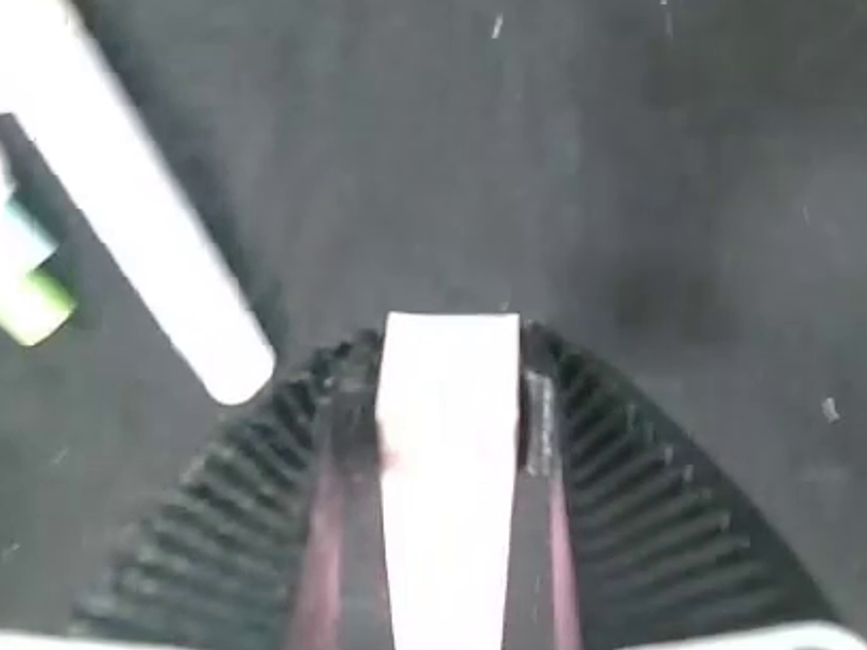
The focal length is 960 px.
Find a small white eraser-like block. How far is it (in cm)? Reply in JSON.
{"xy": [448, 497], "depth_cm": 12.7}
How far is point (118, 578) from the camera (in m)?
0.088
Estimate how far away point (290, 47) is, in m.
0.150
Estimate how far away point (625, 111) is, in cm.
15.1
